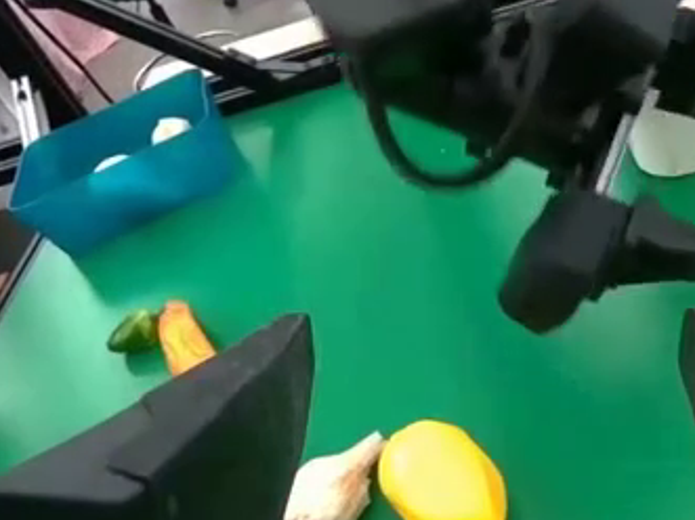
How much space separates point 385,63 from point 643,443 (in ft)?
0.71

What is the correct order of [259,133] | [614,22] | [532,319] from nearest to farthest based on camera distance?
[614,22], [532,319], [259,133]

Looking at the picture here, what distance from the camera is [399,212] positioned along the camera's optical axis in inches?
20.15

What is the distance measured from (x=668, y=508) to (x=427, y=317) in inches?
7.09

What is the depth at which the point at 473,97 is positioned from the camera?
0.28 meters

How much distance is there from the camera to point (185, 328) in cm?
46.0

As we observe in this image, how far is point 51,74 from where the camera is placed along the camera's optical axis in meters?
0.72

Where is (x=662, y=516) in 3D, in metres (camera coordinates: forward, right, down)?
(0.293, 0.140, 0.114)

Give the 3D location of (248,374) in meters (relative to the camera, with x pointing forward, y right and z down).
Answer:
(0.085, -0.012, 0.014)

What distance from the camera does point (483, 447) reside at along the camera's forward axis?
0.35 m

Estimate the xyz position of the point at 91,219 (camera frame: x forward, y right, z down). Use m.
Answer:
(0.630, -0.224, -0.037)

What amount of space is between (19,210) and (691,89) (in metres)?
0.54

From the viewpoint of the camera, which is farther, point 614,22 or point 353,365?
point 353,365

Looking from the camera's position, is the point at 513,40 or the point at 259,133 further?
the point at 259,133

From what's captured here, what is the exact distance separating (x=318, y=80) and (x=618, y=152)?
1.546 feet

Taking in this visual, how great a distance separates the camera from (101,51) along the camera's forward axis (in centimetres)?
357.1

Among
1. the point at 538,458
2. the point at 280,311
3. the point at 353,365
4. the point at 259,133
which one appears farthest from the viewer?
the point at 259,133

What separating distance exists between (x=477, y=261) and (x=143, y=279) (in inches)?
11.12

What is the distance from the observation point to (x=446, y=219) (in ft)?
1.59

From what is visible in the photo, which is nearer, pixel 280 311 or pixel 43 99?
pixel 280 311

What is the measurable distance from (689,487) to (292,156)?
0.43m

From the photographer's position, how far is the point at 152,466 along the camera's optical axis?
0.214ft

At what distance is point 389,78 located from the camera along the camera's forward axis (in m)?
0.28
